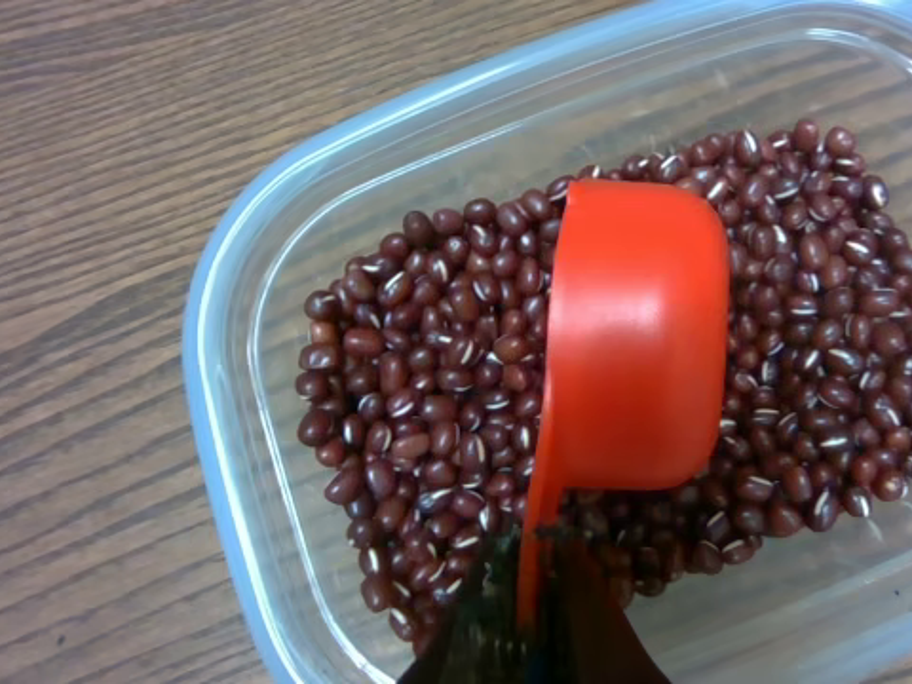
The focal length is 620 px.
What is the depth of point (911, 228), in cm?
18.0
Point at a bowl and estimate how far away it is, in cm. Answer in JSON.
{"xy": [671, 73], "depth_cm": 19.2}
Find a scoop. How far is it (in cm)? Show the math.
Position in the image: (637, 312)
Opposite edges: (543, 399), (717, 419)
Apparent size = √((717 − 543)² + (419 − 399)²) = 175 px
Actual size ≈ 3.0 cm
Distance = focal length × actual size / apparent size = 620 × 3.0 / 175 = 10.6 cm
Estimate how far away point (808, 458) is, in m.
0.133
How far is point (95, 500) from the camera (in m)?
0.175
